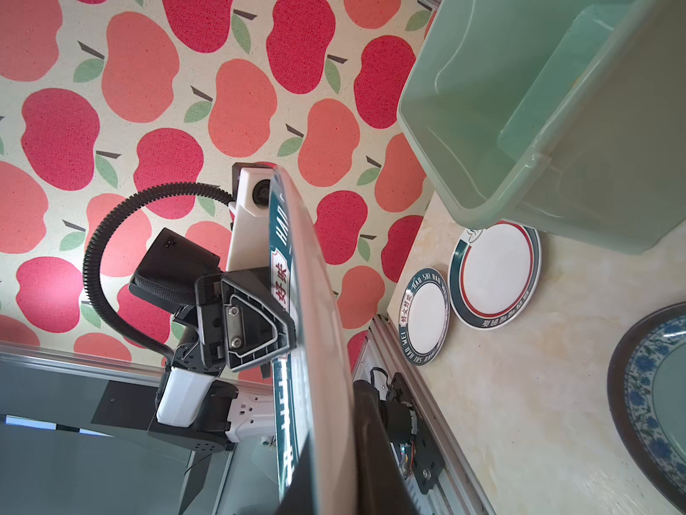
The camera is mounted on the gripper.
Which is closest to the camera between the spot at pixel column 296, row 468 and the spot at pixel column 230, row 140?
(1) the spot at pixel column 230, row 140 (2) the spot at pixel column 296, row 468
(2)
Which is closest to the camera between the spot at pixel column 448, row 426 and the spot at pixel column 91, row 321?
(1) the spot at pixel column 91, row 321 (2) the spot at pixel column 448, row 426
(2)
Which is closest to the camera between the spot at pixel column 592, row 291 and the spot at pixel column 106, row 132?
(1) the spot at pixel column 106, row 132 (2) the spot at pixel column 592, row 291
(2)
